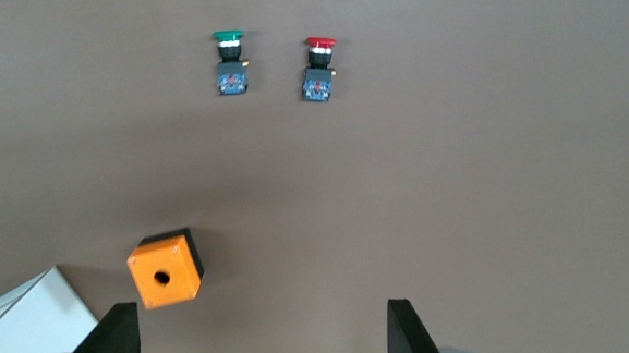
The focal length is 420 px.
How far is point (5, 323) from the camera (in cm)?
49.0
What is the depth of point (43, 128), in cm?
57.2
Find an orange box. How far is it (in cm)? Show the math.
Location: (166, 267)
Edges: (155, 235), (177, 302)
Size in pixels = sqrt((177 - 155)**2 + (302 - 235)**2) = 71 px
Actual size ~ 9.6 cm
Depth = focal length * actual size / size in pixels = 420 * 9.6 / 71 = 56.8 cm
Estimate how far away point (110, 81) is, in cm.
55.7
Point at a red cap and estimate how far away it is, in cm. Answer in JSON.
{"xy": [324, 43], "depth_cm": 52.2}
